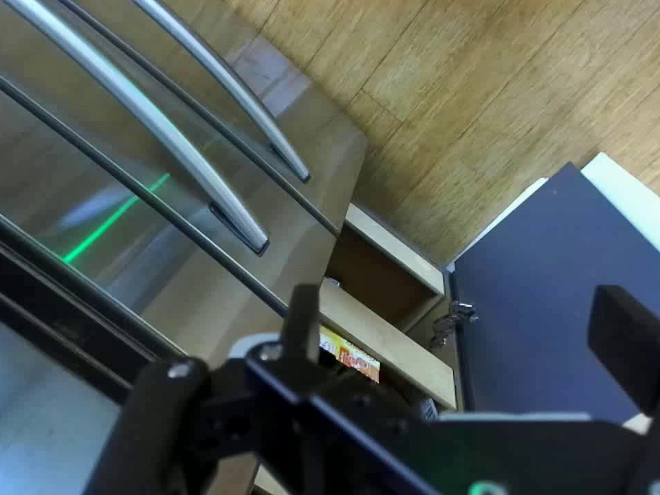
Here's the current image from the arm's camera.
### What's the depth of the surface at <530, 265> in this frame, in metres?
1.047 m

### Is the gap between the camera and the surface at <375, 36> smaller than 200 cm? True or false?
true

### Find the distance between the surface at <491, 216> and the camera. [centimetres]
136.5 cm

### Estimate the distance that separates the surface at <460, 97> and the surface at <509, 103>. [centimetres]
12.3 cm

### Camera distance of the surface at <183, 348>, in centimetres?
40.6 cm

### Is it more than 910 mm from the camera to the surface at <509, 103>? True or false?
true

